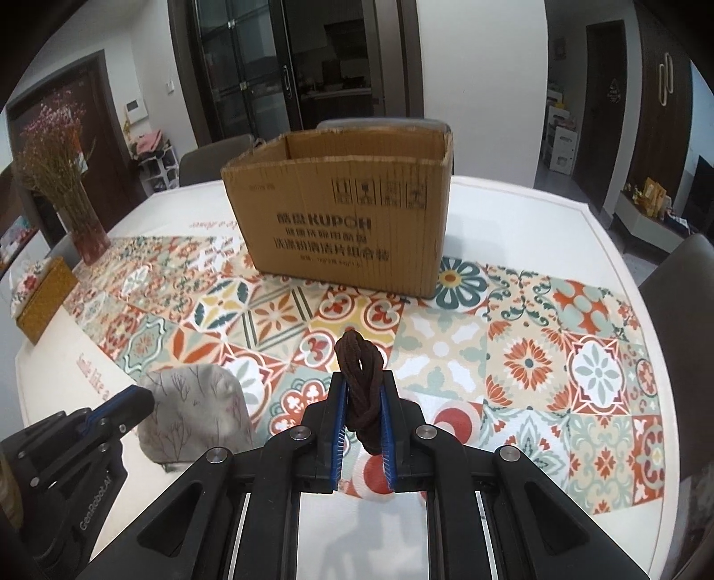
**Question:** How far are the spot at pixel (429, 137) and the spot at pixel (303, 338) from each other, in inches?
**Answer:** 10.8 in or so.

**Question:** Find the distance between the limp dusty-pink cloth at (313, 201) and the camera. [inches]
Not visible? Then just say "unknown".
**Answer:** unknown

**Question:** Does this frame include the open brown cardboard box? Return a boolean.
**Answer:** True

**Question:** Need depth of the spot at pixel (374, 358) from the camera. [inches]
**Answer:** Its depth is about 4.5 in.

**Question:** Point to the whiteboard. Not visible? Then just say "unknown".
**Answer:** unknown

